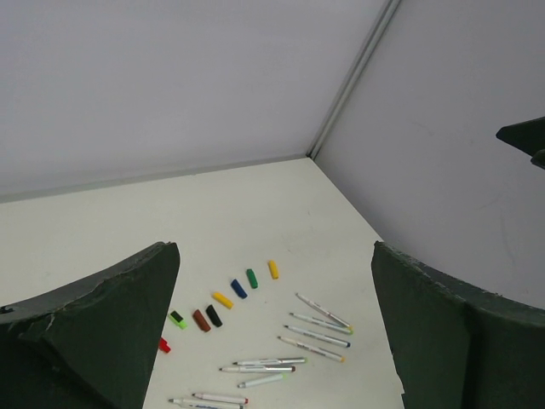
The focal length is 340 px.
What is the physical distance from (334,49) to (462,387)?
34.58 inches

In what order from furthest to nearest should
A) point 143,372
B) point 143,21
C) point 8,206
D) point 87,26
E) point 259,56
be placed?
point 259,56
point 8,206
point 143,21
point 87,26
point 143,372

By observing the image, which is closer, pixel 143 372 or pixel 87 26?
pixel 143 372

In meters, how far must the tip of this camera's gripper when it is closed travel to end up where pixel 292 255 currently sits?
0.624

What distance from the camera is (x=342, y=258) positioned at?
2.660 feet

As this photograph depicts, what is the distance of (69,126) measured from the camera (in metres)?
0.605

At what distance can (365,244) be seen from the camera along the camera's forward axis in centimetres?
87.5

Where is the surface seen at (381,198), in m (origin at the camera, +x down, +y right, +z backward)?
(-0.028, 0.305, -0.943)

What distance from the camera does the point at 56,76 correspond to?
53.4cm

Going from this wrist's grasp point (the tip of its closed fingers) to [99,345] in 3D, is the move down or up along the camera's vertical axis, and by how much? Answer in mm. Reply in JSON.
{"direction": "down", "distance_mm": 17}

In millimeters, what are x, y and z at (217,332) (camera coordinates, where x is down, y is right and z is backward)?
(218, -97, -582)

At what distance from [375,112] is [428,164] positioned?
0.667 ft

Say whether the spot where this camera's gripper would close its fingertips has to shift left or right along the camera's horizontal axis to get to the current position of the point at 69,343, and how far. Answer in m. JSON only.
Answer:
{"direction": "left", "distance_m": 0.045}

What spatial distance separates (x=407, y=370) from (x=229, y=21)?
67.2 centimetres

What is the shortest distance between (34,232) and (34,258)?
0.059 meters

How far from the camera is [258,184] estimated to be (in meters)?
0.895

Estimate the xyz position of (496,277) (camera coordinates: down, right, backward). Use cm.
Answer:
(15.6, 50.2, -74.0)

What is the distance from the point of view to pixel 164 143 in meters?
0.754

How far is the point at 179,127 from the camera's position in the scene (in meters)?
0.745

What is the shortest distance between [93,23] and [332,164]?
29.04 inches

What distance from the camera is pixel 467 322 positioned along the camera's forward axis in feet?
0.242

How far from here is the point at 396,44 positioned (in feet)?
2.693

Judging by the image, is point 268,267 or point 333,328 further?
point 268,267

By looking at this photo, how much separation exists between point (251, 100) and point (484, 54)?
1.655 feet

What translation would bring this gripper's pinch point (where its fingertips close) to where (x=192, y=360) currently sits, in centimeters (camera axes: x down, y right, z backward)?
(22.8, -13.0, -38.9)

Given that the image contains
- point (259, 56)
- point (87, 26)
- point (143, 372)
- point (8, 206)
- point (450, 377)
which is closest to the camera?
point (450, 377)

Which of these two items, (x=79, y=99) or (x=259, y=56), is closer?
(x=79, y=99)
